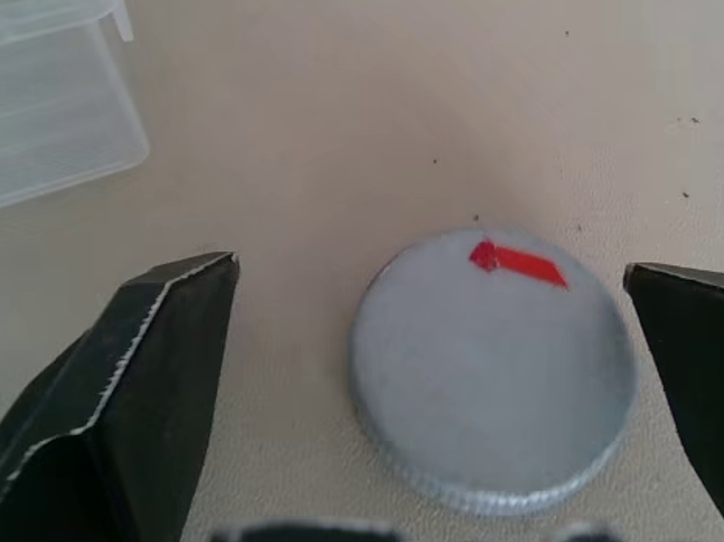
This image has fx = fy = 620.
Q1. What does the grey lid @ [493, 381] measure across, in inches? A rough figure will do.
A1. Close to 2 in.

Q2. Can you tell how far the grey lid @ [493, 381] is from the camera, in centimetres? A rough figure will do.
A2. That's 10 cm.

